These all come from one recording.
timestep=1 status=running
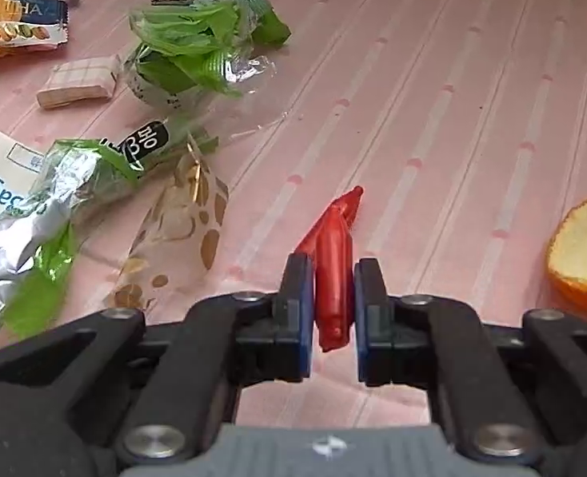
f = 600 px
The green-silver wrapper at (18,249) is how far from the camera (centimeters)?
20.4 centimetres.
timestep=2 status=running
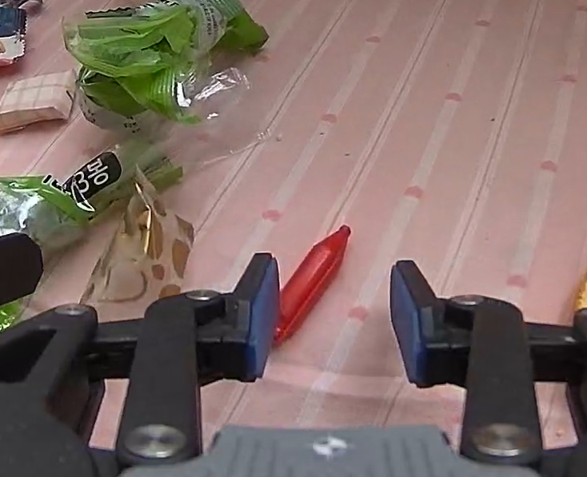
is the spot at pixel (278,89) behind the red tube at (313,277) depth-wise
Yes.
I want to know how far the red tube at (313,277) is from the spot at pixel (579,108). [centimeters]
12.4 centimetres.
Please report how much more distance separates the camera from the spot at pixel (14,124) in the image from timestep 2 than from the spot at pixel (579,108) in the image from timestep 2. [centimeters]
4.4 centimetres.
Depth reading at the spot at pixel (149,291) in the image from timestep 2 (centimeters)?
18.2 centimetres.
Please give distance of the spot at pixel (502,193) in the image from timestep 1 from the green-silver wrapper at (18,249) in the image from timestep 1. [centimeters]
18.9 centimetres.
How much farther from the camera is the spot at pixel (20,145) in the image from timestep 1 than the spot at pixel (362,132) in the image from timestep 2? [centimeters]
4.2 centimetres.
